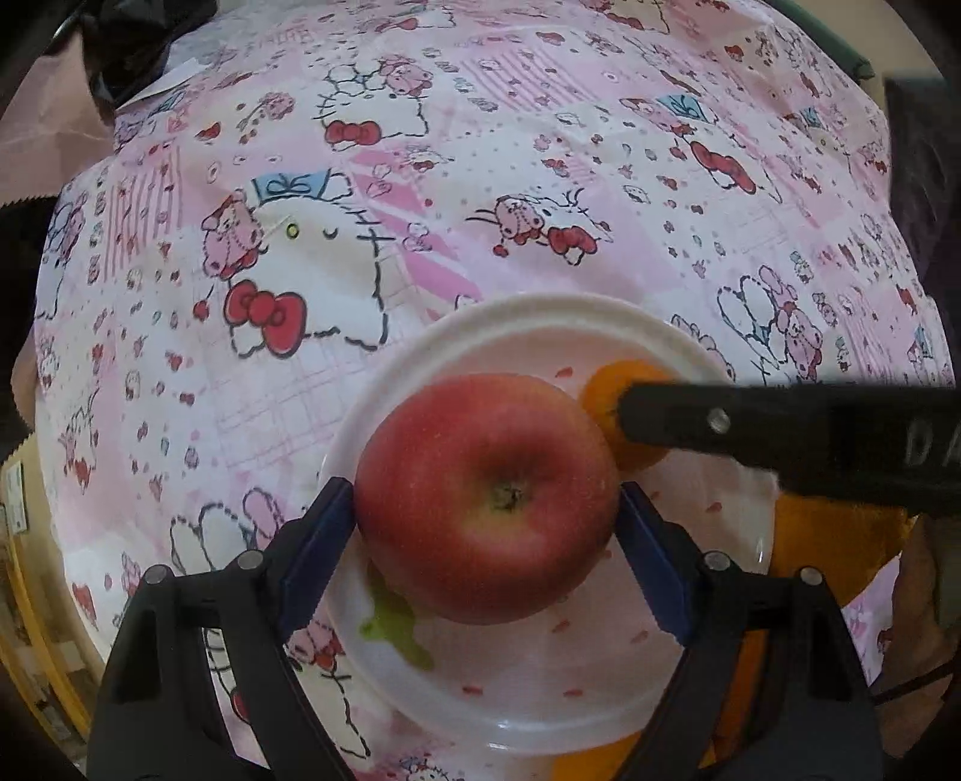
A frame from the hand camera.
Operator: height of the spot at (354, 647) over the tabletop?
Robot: 2.1 cm
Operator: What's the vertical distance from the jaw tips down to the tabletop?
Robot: 1.7 cm
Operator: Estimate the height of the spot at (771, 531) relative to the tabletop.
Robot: 2.3 cm
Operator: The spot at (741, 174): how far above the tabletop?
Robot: 1.7 cm
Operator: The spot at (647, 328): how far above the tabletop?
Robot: 1.6 cm
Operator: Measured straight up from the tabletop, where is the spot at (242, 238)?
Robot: 0.0 cm
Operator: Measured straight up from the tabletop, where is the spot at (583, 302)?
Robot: 1.7 cm
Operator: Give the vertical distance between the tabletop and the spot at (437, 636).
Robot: 0.0 cm
